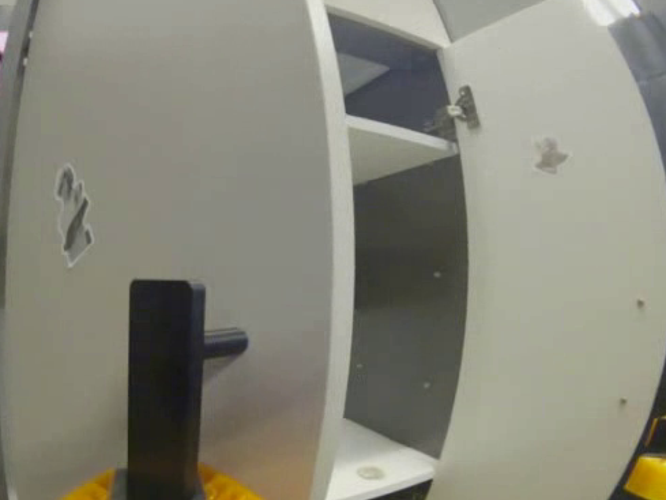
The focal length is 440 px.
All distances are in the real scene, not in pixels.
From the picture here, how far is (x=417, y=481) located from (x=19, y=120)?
2.071ft

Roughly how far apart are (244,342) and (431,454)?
0.52 m

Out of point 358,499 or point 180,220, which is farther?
point 358,499

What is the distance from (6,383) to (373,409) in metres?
0.57

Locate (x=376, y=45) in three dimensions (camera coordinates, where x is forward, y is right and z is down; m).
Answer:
(0.554, 0.088, -0.312)

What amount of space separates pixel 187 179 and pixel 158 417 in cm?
10.8

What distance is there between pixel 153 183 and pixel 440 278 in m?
0.47

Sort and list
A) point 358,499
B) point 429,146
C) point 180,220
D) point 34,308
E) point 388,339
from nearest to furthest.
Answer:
point 180,220, point 34,308, point 358,499, point 429,146, point 388,339

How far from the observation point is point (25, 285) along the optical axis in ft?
0.76

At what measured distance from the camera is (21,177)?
0.807 ft

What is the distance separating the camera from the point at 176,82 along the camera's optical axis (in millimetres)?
178

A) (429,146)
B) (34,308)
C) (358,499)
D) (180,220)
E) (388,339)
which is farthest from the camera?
(388,339)

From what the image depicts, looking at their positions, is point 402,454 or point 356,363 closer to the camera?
point 402,454

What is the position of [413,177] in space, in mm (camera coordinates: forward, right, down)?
(639, 125, -117)

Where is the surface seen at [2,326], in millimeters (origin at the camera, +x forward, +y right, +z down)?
(238, -229, 64)

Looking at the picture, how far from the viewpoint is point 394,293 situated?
0.67 meters

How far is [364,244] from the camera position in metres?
0.74

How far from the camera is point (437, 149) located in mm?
551

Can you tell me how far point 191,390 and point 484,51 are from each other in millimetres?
557

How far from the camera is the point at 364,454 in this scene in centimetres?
57.0

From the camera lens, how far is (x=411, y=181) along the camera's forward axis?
64.0cm

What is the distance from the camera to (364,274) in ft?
2.42

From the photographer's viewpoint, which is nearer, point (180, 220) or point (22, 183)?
point (180, 220)
